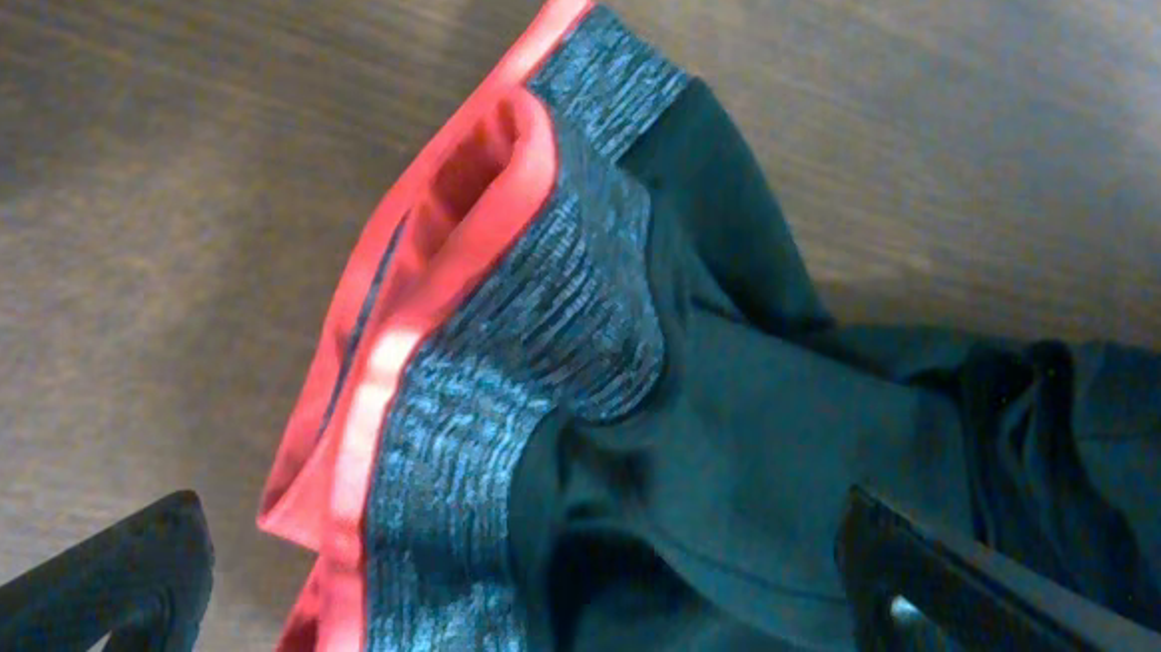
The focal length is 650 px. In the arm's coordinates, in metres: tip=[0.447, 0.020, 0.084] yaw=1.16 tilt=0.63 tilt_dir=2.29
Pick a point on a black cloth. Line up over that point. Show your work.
Black cloth: pixel (1056, 451)
Where the gripper would land: (426, 444)
Gap right in the image ≈ 0.226 m
Gap up in the image ≈ -0.006 m
Image right, in the arm's axes = (cos(yaw), sin(yaw)) = (cos(1.16), sin(1.16)) = (0.399, 0.917)
Image up, in the arm's axes = (-sin(yaw), cos(yaw)) = (-0.917, 0.399)
Move = gap right * image right + gap up * image up = 0.226 * (0.399, 0.917) + (-0.006) * (-0.917, 0.399) = (0.096, 0.205) m
New position = tip + move = (0.447, 0.020) + (0.096, 0.205) = (0.543, 0.225) m
Distance to move = sqrt(0.096^2 + 0.205^2) = 0.226 m
Already lined up (within 0.02 m)? 0.226 >= 0.02, so no
